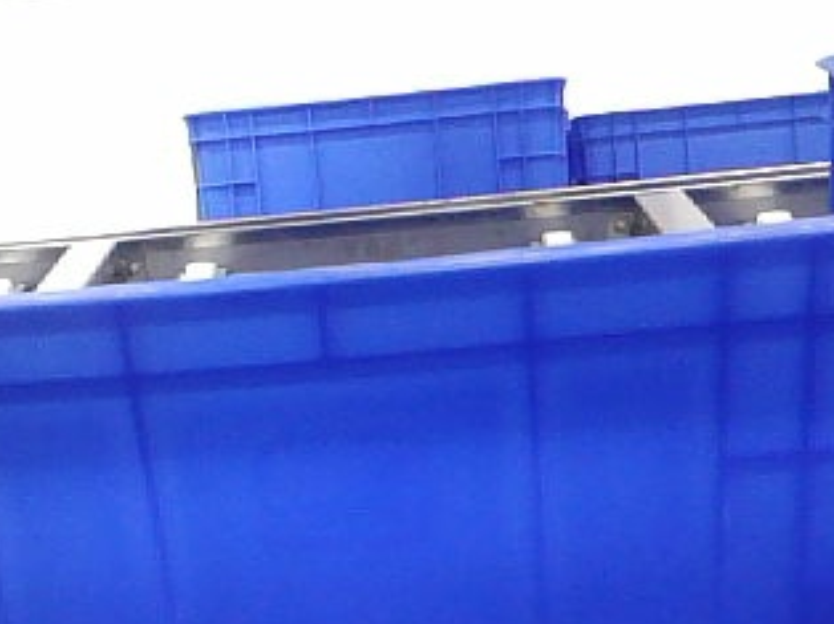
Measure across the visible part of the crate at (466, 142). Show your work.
Actual size ≈ 42.2 cm
Opposite edges: (194, 168), (567, 131)
Apparent size = √((567 − 194)² + (168 − 131)²) = 375 px
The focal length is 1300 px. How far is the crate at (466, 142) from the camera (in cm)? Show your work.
Distance from the camera = focal length × actual size / apparent size = 1300 × 42.2 / 375 = 146.3 cm
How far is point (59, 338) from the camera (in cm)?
45.1
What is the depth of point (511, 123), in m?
1.47
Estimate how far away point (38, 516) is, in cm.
47.9
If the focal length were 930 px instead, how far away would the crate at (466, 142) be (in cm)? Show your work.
Distance from the camera = focal length × actual size / apparent size = 930 × 42.2 / 375 = 104.7 cm
